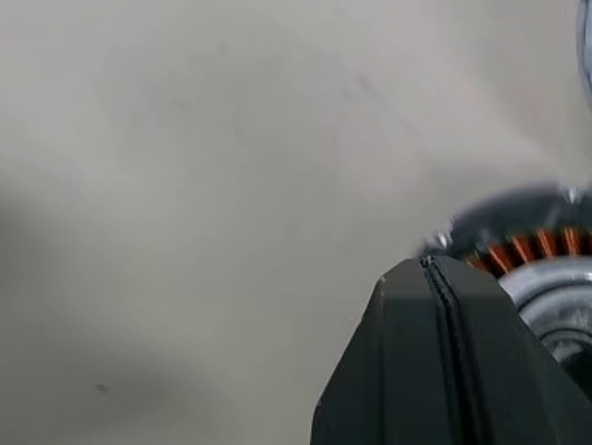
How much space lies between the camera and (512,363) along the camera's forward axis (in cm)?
6.6

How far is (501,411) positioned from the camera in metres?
0.060

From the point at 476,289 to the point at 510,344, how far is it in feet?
0.043

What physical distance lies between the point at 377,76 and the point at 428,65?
0.059 ft

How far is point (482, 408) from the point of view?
60 mm

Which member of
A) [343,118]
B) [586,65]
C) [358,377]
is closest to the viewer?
[358,377]

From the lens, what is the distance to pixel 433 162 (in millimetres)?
180

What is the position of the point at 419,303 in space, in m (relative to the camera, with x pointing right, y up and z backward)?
(0.016, -0.010, -0.077)

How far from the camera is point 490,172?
177 millimetres

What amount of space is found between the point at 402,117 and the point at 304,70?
0.123 ft

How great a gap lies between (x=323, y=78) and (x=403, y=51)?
1.17 inches

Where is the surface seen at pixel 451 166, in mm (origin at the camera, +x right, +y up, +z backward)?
(47, 17, -179)

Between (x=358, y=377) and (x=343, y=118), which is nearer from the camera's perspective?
(x=358, y=377)

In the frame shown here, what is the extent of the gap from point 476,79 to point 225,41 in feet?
0.284

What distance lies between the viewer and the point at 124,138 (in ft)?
0.636

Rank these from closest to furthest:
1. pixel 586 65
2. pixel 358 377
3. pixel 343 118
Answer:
pixel 358 377
pixel 586 65
pixel 343 118

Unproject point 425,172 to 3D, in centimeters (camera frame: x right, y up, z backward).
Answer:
(3.8, 1.5, -17.8)

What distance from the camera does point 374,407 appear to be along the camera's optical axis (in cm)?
6.4

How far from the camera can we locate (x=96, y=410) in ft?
0.493

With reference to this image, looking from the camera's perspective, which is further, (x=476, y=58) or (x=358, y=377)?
(x=476, y=58)

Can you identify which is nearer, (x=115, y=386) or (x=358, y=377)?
(x=358, y=377)

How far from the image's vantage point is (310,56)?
8.12 inches

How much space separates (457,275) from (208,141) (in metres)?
0.120
